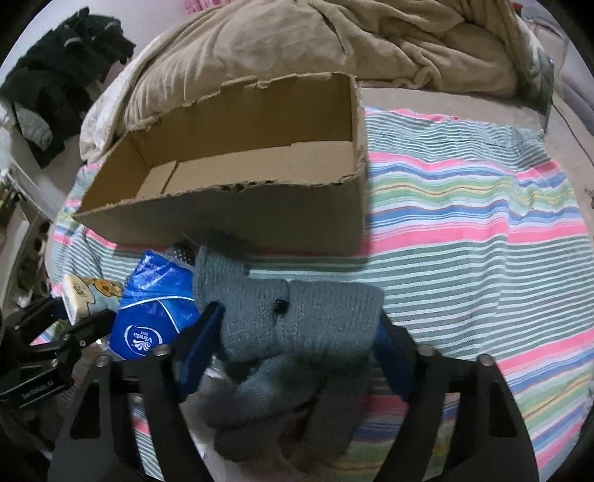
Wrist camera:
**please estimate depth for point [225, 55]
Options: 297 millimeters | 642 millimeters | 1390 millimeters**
297 millimeters

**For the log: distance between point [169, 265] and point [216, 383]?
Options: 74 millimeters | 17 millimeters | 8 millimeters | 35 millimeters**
74 millimeters

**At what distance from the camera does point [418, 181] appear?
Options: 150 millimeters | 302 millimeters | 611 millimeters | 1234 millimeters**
150 millimeters

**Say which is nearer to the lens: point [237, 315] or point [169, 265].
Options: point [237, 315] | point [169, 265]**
point [237, 315]

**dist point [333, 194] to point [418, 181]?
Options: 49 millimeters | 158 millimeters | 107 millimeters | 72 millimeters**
107 millimeters

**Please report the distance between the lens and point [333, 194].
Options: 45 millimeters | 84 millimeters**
84 millimeters

